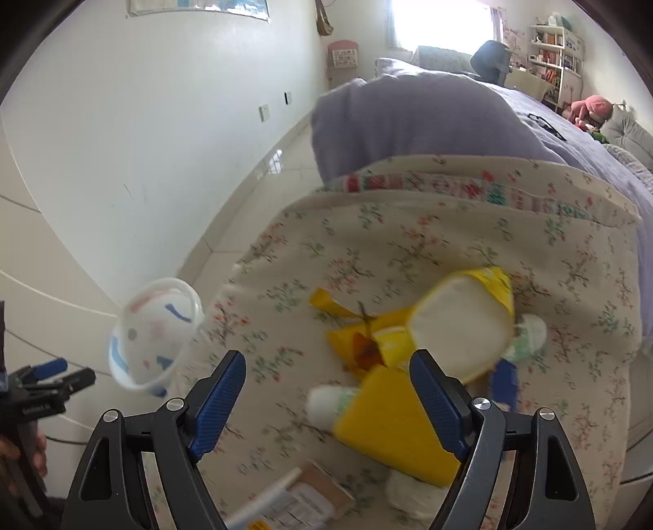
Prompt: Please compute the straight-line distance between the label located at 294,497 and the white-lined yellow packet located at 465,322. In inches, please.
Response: 7.0

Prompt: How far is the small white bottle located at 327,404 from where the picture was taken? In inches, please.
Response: 7.1

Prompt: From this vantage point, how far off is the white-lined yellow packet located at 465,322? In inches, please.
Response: 6.3

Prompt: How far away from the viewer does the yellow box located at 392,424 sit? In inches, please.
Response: 5.1

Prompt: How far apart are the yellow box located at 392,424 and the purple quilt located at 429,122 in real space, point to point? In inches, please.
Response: 10.0

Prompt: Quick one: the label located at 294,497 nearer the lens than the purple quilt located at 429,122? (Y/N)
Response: Y

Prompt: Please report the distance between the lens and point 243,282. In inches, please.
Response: 11.8

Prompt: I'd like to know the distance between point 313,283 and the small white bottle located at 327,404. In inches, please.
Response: 5.7

